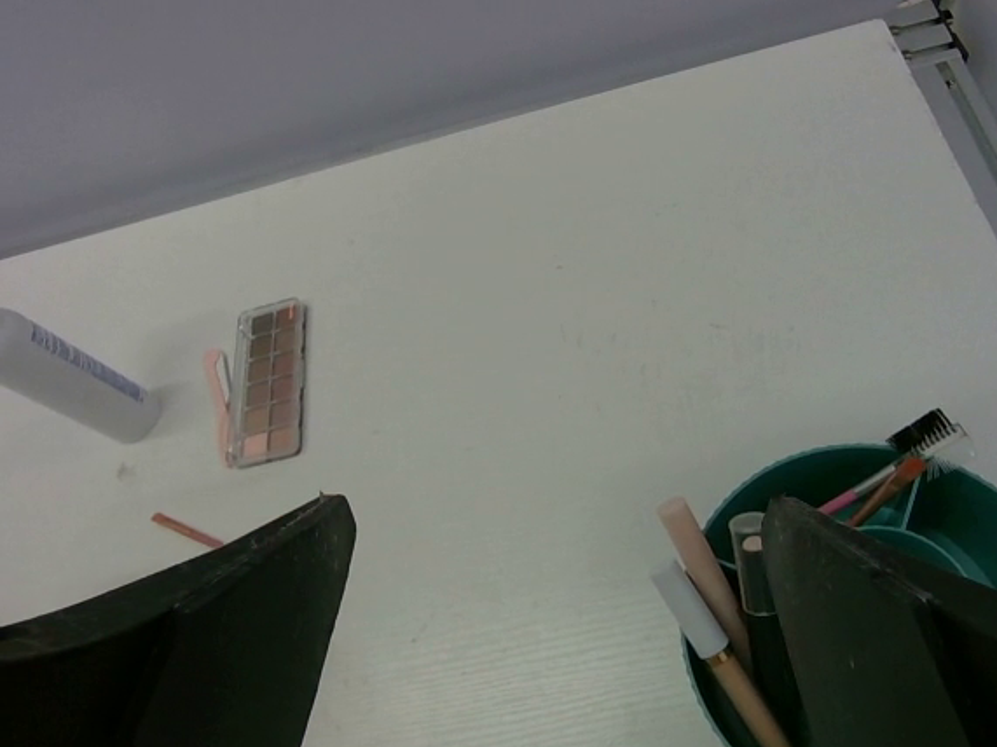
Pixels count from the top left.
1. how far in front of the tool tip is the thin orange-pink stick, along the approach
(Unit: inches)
6.7 in.
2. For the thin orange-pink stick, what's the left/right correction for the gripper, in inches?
10.7 in to the left.
